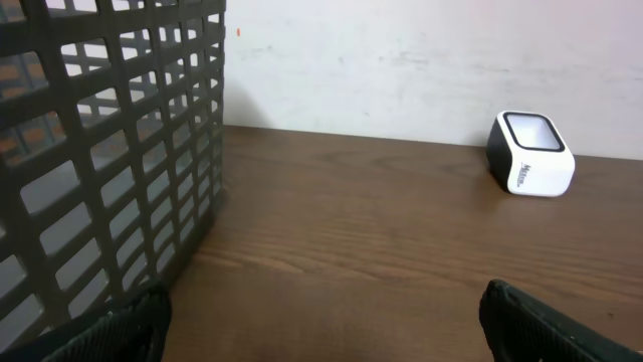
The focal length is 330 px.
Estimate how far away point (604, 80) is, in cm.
53.1
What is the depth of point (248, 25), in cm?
52.4
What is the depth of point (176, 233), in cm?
27.0
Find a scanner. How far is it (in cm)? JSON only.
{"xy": [531, 154], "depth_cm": 43.5}
